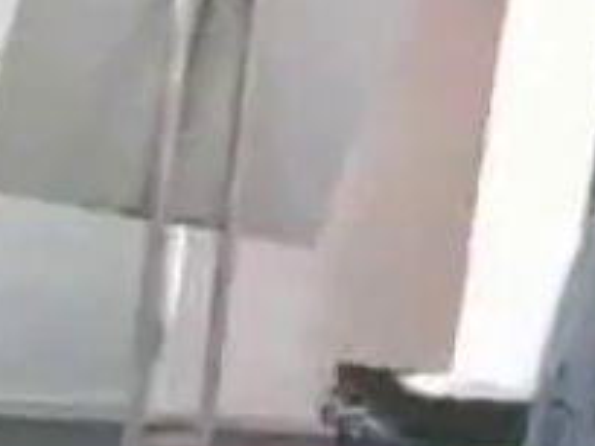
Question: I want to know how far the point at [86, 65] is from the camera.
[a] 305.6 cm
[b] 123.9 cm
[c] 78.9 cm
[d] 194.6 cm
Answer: b

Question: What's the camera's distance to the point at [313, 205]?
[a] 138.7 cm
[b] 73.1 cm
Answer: a

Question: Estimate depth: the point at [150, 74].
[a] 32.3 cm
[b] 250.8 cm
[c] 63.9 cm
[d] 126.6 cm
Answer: d

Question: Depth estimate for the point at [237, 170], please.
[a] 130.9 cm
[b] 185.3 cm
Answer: a

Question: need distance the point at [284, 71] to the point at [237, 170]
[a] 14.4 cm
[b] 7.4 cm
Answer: a

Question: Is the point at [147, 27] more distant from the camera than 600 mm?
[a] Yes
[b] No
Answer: a

